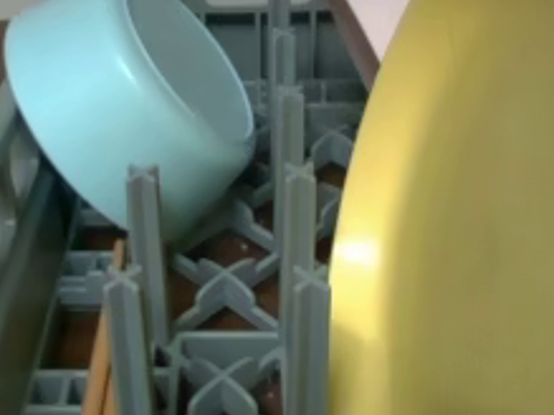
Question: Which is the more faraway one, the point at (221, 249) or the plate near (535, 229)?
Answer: point at (221, 249)

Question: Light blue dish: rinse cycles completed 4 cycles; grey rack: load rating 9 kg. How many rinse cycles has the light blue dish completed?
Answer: 4 cycles

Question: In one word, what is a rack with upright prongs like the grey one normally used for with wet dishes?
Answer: Drying

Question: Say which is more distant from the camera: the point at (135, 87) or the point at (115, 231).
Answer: point at (115, 231)

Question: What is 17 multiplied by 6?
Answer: It's 102.

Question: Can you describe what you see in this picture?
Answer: I see a light blue bowl or cup tilted on its side in a grey plastic rack with upright prongs, with a large yellow rounded object on the right and a thin wooden stick at the lower left.

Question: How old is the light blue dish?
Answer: I can't tell its age from the photo.

